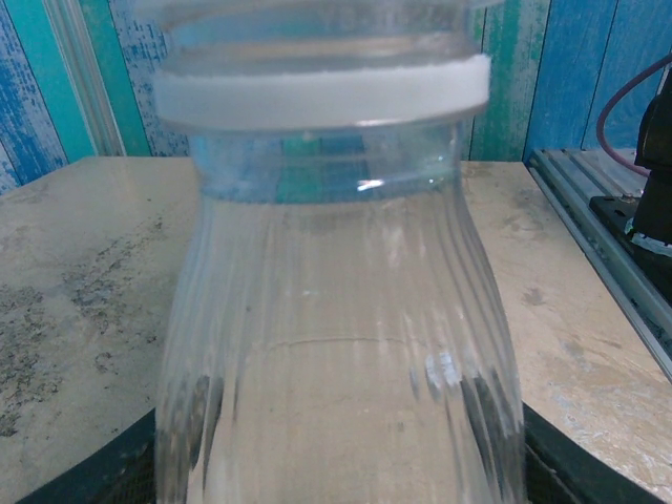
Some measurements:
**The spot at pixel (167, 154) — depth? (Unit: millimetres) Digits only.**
749

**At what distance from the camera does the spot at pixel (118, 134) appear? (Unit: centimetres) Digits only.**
73.8

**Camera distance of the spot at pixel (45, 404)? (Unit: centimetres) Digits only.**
24.3

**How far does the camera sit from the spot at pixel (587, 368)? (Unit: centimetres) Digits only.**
25.1

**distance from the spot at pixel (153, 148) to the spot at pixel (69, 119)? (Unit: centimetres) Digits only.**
13.4

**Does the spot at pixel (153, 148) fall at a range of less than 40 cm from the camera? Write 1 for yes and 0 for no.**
0

